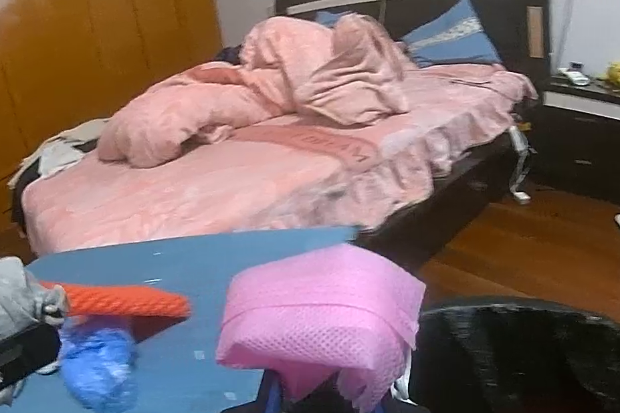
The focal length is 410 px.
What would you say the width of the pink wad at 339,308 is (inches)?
About 2.1 inches
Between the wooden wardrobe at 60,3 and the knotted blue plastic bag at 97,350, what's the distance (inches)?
About 128.6 inches
